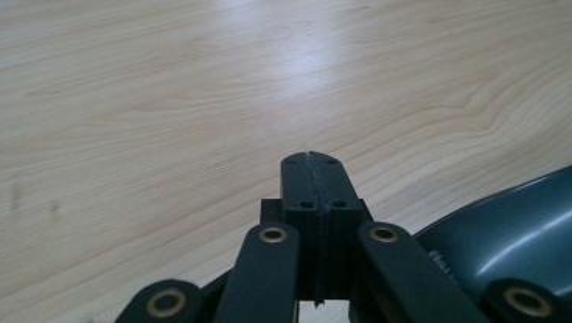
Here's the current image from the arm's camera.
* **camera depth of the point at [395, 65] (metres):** 0.293
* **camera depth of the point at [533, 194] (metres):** 0.161
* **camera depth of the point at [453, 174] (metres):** 0.221
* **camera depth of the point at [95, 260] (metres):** 0.174
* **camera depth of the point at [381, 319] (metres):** 0.067
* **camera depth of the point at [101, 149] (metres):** 0.221
